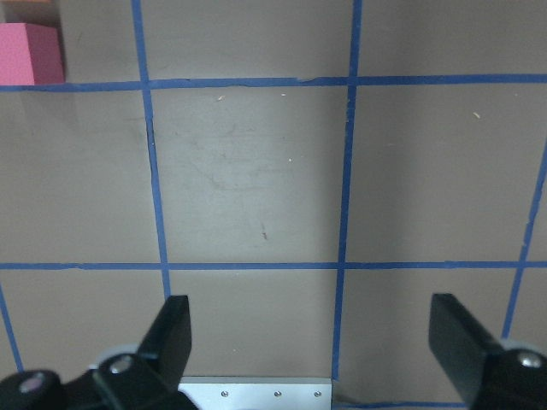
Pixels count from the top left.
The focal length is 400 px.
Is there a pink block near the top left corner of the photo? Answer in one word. Yes
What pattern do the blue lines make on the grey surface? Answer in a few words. A grid of squares
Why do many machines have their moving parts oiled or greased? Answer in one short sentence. Oil or grease reduces friction and wear between the moving parts.
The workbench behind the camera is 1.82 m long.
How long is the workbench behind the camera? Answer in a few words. 1.82 m
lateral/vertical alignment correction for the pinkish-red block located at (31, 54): Left by 10.6 inches and up by 5.3 inches.
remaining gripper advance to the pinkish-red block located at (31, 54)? ~10.6 inches.
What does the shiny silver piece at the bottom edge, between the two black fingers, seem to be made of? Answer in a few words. Metal
